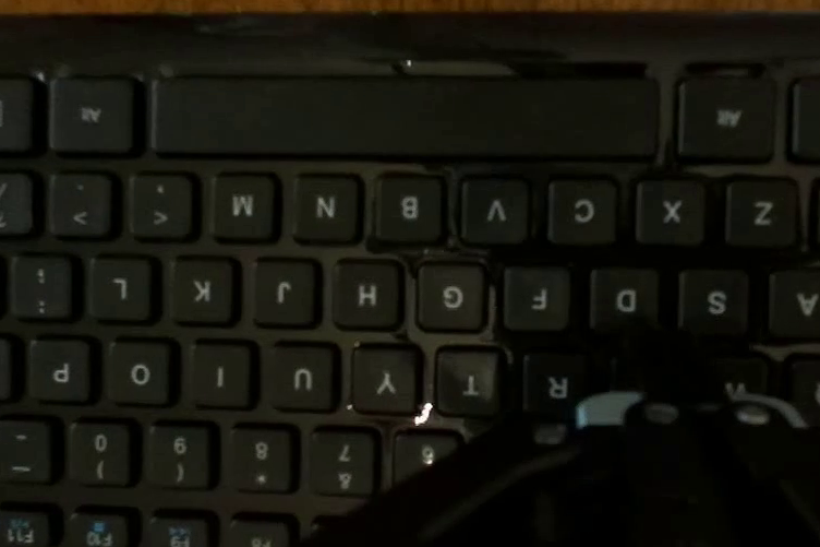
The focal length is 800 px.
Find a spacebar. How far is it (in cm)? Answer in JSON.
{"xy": [317, 117], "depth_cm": 17.6}
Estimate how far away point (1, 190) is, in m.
0.182
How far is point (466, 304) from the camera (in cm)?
17.4
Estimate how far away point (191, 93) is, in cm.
17.8
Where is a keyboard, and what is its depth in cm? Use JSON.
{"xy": [230, 253], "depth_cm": 18.1}
